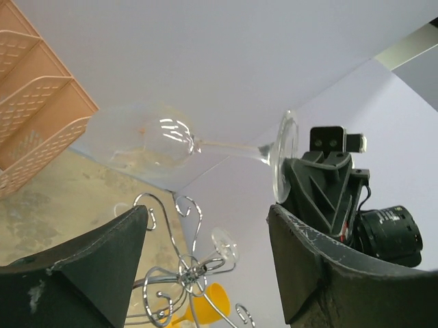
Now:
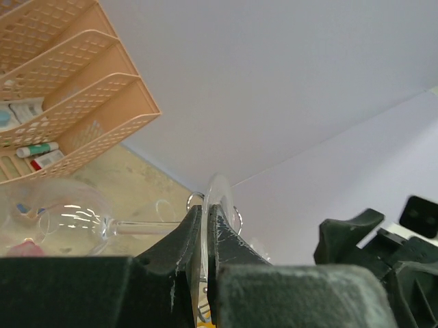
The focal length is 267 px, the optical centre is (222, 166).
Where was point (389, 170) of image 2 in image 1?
hidden
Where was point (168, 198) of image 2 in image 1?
[133, 199]
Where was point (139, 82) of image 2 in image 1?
[73, 83]
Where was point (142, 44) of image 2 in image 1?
[75, 41]
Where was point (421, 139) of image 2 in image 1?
[370, 106]
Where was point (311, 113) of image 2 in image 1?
[265, 93]
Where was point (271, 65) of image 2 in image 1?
[217, 49]
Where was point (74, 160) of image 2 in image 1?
[14, 177]
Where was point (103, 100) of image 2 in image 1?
[36, 107]
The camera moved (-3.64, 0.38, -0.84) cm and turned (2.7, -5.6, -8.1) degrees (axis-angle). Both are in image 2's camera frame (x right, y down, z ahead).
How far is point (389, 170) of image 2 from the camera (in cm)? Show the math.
In image 1: hidden, so can't triangulate
Depth by eye ≈ 84.1 cm
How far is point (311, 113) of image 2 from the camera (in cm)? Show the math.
In image 1: (265, 93)
Lens distortion: small
Corrected for the turn = (265, 93) rotated by (-2.7, 5.6, 8.1) degrees = (301, 114)
Disparity in x = 301 − 311 = -10 px
Pixels from centre = 301 − 222 = 79 px
Depth = (focal length × move right − pixels from centre × move ahead) / disparity = (267 × (-3.64) − 79 × (-0.84)) / (-10) = (-971.88 − (-66.36)) / (-10) = -905.52 / (-10) = 90.6 cm
